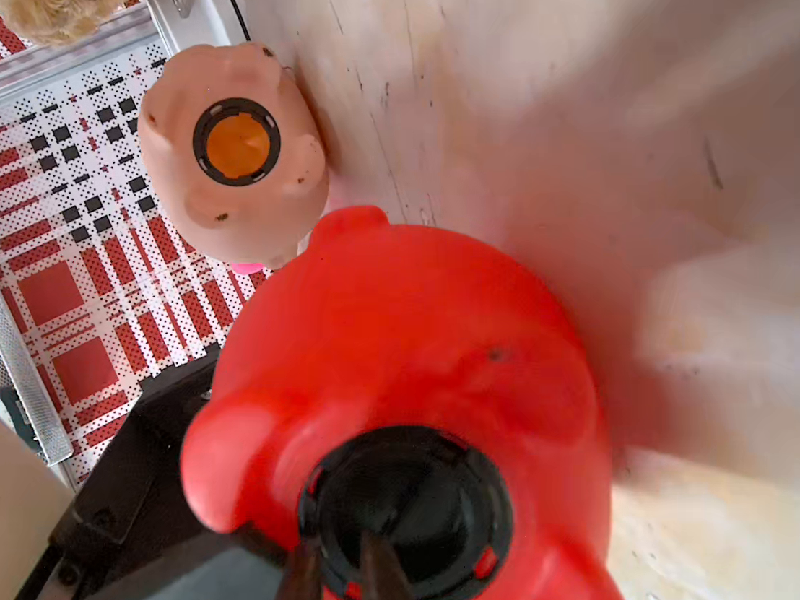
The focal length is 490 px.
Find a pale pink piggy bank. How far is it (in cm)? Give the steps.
Position in the image: (227, 130)
Edges: (153, 187), (316, 126)
Apparent size = √((316 - 153)² + (187 - 126)²) = 174 px
Physical size ≈ 9.3 cm
Depth = focal length · physical size / apparent size = 490 · 9.3 / 174 = 26.2 cm
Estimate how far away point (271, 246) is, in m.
0.28
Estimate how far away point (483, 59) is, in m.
0.12
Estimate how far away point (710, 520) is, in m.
0.12
